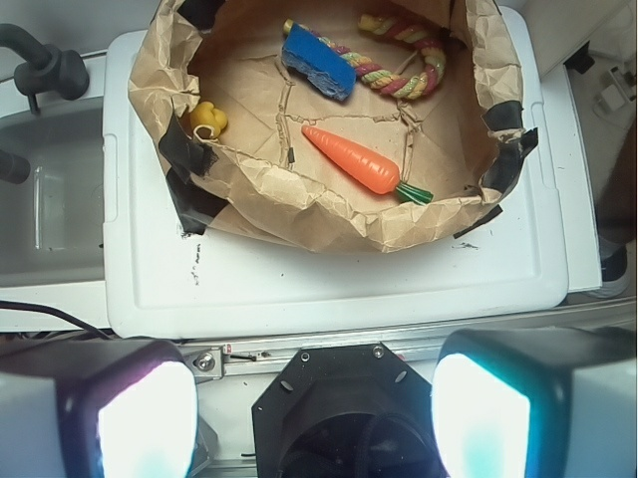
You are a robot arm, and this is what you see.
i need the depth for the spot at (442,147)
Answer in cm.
From where the picture was taken, the spot at (442,147) is about 26.9 centimeters away.

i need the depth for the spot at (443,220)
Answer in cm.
From where the picture was taken, the spot at (443,220) is about 17.7 centimeters away.

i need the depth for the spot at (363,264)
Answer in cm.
From where the picture was taken, the spot at (363,264) is about 28.1 centimeters away.

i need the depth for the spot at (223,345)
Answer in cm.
From where the picture was taken, the spot at (223,345) is about 27.9 centimeters away.

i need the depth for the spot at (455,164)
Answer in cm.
From where the picture was taken, the spot at (455,164) is about 26.5 centimeters away.

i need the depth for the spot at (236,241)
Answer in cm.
From where the picture was taken, the spot at (236,241) is about 28.2 centimeters away.

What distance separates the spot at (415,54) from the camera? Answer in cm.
Relative to the camera, the spot at (415,54) sits at a depth of 27.0 centimeters.

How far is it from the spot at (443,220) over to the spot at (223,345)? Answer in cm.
Between the spot at (443,220) and the spot at (223,345), the distance is 20.2 centimeters.

